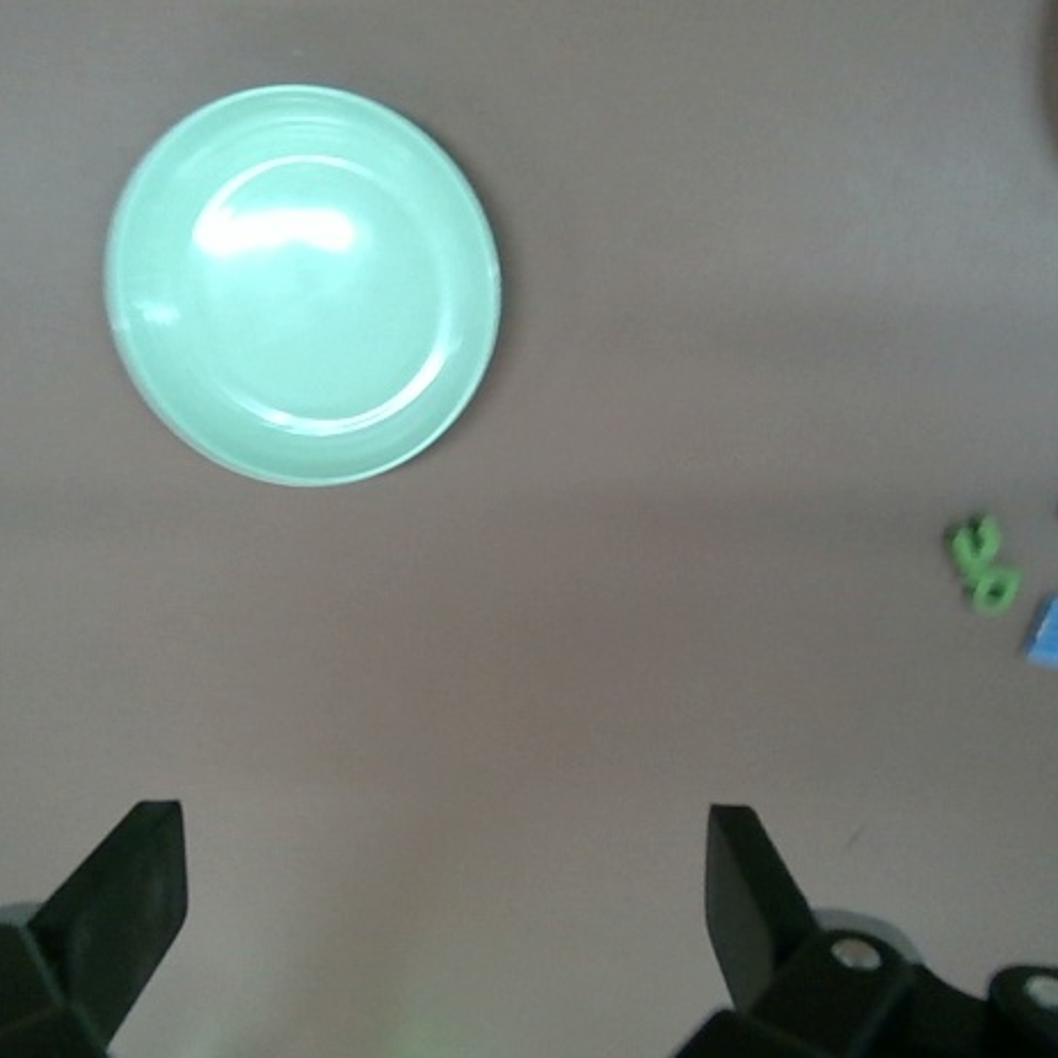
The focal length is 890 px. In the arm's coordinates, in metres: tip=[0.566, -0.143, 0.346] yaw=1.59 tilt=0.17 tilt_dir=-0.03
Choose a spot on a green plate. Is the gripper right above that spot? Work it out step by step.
Green plate: at (302, 284)
Where the gripper would land: (486, 470)
Gap right in the picture ~ -0.095 m
Gap up in the picture ~ 0.105 m
Picture right, in the arm's axes = (cos(yaw), sin(yaw)) = (cos(1.59), sin(1.59)) = (-0.019, 1.000)
Picture up, in the arm's axes = (-sin(yaw), cos(yaw)) = (-1.000, -0.019)
Move = gap right * picture right + gap up * picture up = -0.095 * (-0.019, 1.000) + 0.105 * (-1.000, -0.019) = (-0.103, -0.097) m
Target = tip + move = (0.566, -0.143) + (-0.103, -0.097) = (0.463, -0.240) m
Length of the move = sqrt((-0.103)**2 + (-0.097)**2) = 0.141 m
Lined up (within 0.02 m)? 0.141 >= 0.02, so no
